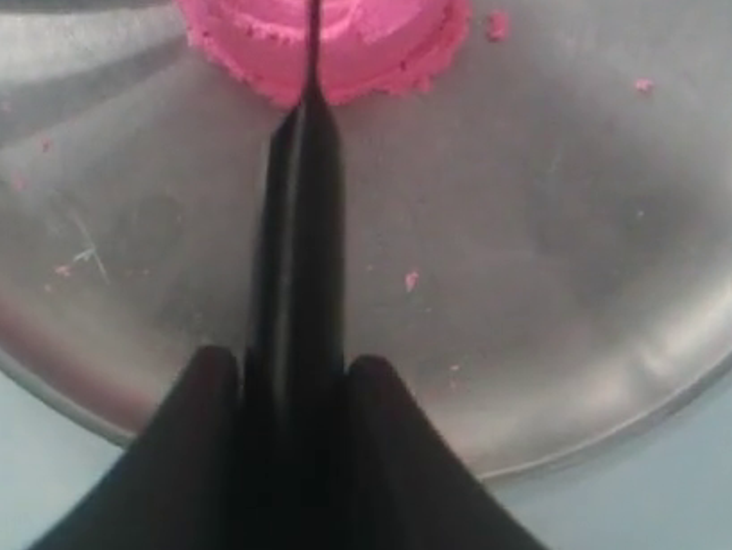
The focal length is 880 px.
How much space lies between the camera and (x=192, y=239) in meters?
0.21

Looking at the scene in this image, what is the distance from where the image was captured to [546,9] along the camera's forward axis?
225 millimetres

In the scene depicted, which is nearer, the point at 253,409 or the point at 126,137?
the point at 253,409

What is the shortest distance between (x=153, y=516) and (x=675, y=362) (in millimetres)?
164

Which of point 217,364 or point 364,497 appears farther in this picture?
point 217,364

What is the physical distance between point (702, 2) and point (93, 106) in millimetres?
155

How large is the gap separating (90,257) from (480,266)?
0.311 feet

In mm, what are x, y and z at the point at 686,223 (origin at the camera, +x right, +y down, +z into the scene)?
(77, -13, 222)

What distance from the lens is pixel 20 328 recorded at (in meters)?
0.20

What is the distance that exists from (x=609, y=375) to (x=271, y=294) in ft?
0.40

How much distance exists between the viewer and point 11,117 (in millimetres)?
210

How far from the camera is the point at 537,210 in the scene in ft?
0.72

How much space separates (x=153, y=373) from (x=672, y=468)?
12.3cm

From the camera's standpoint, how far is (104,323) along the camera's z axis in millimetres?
207

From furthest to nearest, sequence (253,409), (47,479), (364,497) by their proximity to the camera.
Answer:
1. (47,479)
2. (253,409)
3. (364,497)

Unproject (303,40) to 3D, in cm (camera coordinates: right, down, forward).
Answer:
(-1.3, -5.0, 18.7)

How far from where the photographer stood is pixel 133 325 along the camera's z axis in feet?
0.68

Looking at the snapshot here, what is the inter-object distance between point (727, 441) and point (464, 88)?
0.341 ft

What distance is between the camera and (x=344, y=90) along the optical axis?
202 millimetres

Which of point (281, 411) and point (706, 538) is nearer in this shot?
point (281, 411)

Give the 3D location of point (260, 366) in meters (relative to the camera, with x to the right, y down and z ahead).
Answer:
(-0.014, 0.012, 0.115)

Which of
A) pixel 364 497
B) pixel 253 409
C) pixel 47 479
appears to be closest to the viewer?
pixel 364 497

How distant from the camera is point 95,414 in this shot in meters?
0.20
